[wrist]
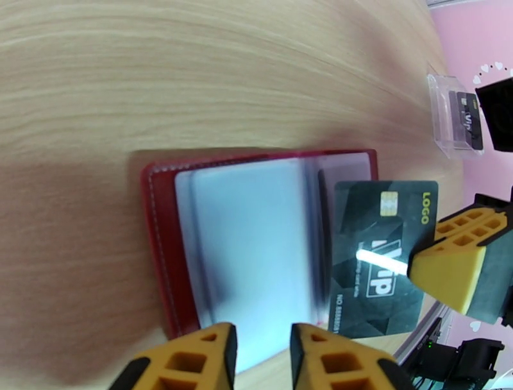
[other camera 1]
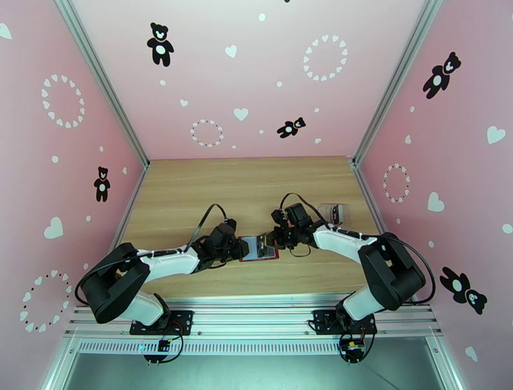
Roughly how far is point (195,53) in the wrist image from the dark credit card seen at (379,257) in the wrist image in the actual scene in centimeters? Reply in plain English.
Just about 12.7 cm.
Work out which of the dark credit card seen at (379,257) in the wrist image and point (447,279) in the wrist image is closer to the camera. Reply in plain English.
Point (447,279) in the wrist image, by the look of it.
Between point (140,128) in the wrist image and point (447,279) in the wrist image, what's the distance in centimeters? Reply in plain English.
My estimate is 14.7 cm.
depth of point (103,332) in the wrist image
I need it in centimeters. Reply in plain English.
8.2 cm, roughly.
